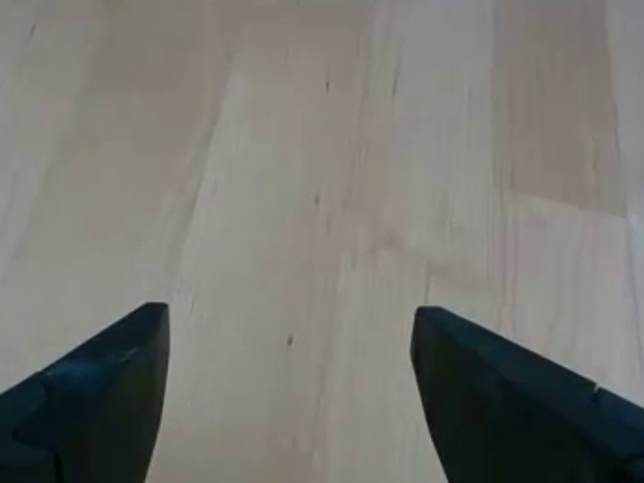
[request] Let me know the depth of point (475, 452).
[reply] 8.8 cm
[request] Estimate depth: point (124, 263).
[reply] 17.0 cm
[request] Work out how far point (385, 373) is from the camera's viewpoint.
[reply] 17.6 cm
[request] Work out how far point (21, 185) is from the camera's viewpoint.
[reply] 17.1 cm
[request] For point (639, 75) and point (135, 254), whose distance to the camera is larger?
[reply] point (639, 75)
